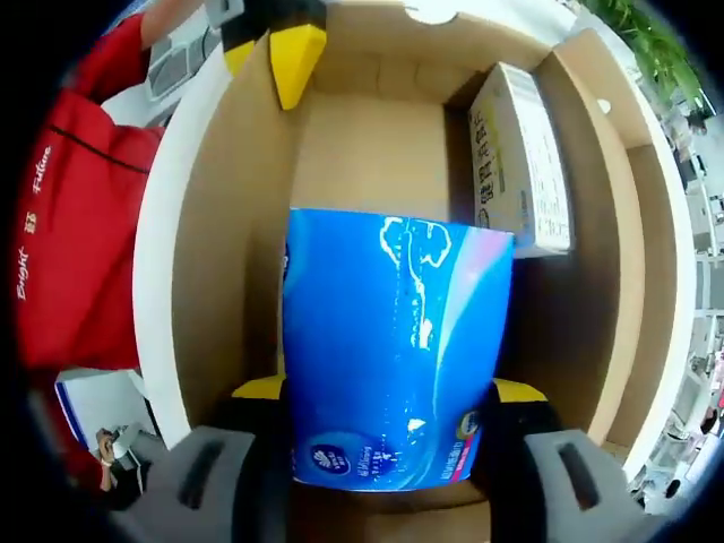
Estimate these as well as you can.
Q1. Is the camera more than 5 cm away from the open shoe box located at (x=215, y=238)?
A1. Yes

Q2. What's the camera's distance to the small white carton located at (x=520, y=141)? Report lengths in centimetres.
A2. Somewhere near 8.5 cm.

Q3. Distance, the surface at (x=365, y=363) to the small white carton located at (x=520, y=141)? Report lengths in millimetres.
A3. Looks like 118 mm.

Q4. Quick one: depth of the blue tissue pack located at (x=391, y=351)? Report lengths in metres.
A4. Maybe 0.081 m.

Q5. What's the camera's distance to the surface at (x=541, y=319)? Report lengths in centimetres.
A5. About 10.7 cm from the camera.

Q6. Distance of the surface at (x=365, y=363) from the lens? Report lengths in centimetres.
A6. About 8.1 cm from the camera.

